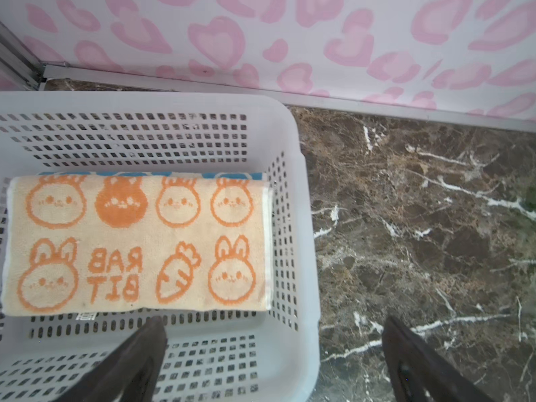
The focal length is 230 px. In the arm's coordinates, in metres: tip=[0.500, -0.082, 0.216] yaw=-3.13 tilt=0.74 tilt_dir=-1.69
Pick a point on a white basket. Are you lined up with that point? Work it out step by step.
White basket: at (133, 101)
Going straight down, the gripper lands at: (253, 294)
Error right in the picture: about -0.120 m
Error up in the picture: about 0.170 m
Picture right, in the arm's axes = (cos(yaw), sin(yaw)) = (cos(-3.13), sin(-3.13)) = (-1.000, -0.012)
Picture up, in the arm's axes = (-sin(yaw), cos(yaw)) = (0.012, -1.000)
Move = error right * picture right + error up * picture up = -0.120 * (-1.000, -0.012) + 0.170 * (0.012, -1.000) = (0.122, -0.169) m
New position = tip + move = (0.500, -0.082) + (0.122, -0.169) = (0.622, -0.251) m
Length of the move = sqrt(0.122^2 + (-0.169)^2) = 0.208 m
Lined up (within 0.02 m)? 0.208 >= 0.02, so no
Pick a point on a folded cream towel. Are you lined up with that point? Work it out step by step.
Folded cream towel: at (136, 244)
Going straight down, the gripper lands at: (253, 294)
Error right in the picture: about -0.123 m
Error up in the picture: about 0.047 m
Picture right, in the arm's axes = (cos(yaw), sin(yaw)) = (cos(-3.13), sin(-3.13)) = (-1.000, -0.012)
Picture up, in the arm's axes = (-sin(yaw), cos(yaw)) = (0.012, -1.000)
Move = error right * picture right + error up * picture up = -0.123 * (-1.000, -0.012) + 0.047 * (0.012, -1.000) = (0.124, -0.046) m
New position = tip + move = (0.500, -0.082) + (0.124, -0.046) = (0.624, -0.128) m
Length of the move = sqrt(0.124^2 + (-0.046)^2) = 0.132 m
Lined up (within 0.02 m)? 0.132 >= 0.02, so no
